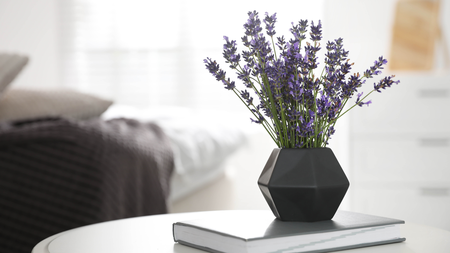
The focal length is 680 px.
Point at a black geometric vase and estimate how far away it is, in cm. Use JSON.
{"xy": [303, 184], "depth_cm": 76.0}
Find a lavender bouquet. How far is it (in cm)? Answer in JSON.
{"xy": [294, 82], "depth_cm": 75.8}
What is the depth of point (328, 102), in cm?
76.5
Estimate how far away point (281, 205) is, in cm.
77.2
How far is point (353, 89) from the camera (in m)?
0.771
